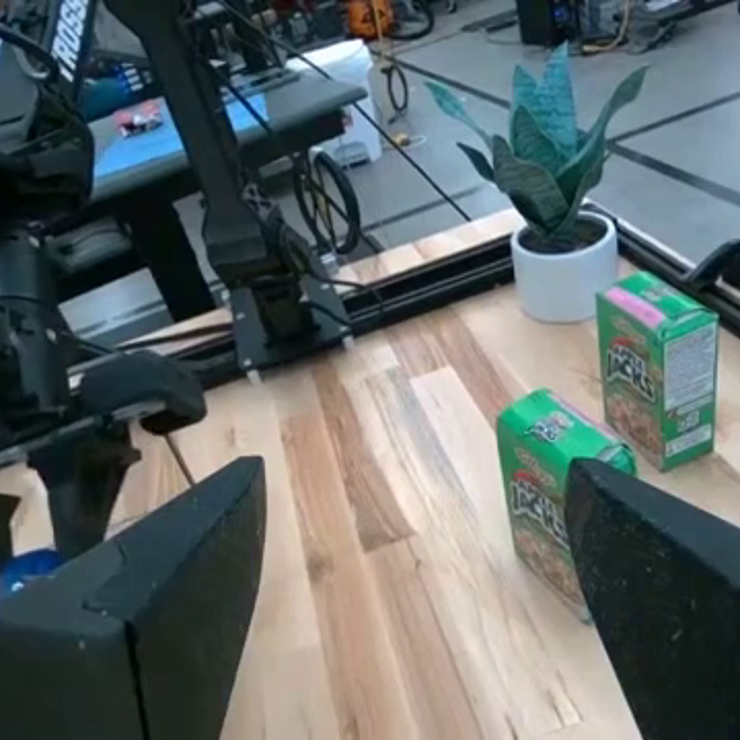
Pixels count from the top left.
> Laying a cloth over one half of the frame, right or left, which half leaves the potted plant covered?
right
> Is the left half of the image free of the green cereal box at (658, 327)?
yes
